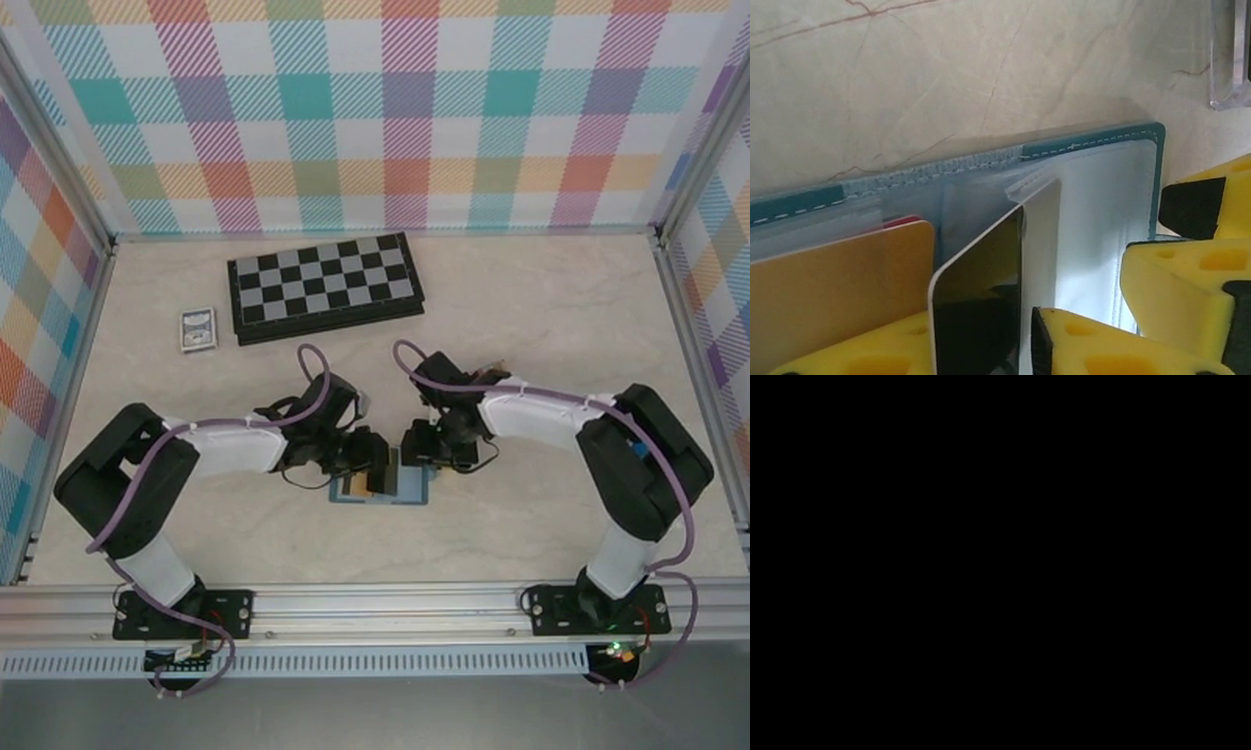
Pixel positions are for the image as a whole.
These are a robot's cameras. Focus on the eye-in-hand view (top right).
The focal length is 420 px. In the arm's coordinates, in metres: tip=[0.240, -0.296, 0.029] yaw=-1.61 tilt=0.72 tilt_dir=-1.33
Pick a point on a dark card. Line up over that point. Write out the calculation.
Dark card: pixel (980, 324)
Spot straight below the gripper: (997, 329)
Gap right in the image ≈ -0.010 m
Gap up in the image ≈ 0.011 m
Image right, in the arm's axes = (cos(yaw), sin(yaw)) = (cos(-1.61), sin(-1.61)) = (-0.039, -0.999)
Image up, in the arm's axes = (-sin(yaw), cos(yaw)) = (0.999, -0.039)
Move = gap right × image right + gap up × image up = -0.010 × (-0.039, -0.999) + 0.011 × (0.999, -0.039) = (0.011, 0.010) m
New position = tip + move = (0.240, -0.296) + (0.011, 0.010) = (0.251, -0.286) m
Distance to move = √(0.011² + 0.010²) = 0.015 m
Lined up already (within 0.02 m)? 0.015 < 0.02, so yes
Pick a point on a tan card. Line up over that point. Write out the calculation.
Tan card: pixel (830, 287)
Spot straight below the gripper: (997, 329)
Gap right in the image ≈ -0.033 m
Gap up in the image ≈ 0.021 m
Image right, in the arm's axes = (cos(yaw), sin(yaw)) = (cos(-1.61), sin(-1.61)) = (-0.039, -0.999)
Image up, in the arm's axes = (-sin(yaw), cos(yaw)) = (0.999, -0.039)
Move = gap right × image right + gap up × image up = -0.033 × (-0.039, -0.999) + 0.021 × (0.999, -0.039) = (0.022, 0.032) m
New position = tip + move = (0.240, -0.296) + (0.022, 0.032) = (0.262, -0.264) m
Distance to move = √(0.022² + 0.032²) = 0.039 m
Lined up already (within 0.02 m)? 0.039 ≥ 0.02, so no
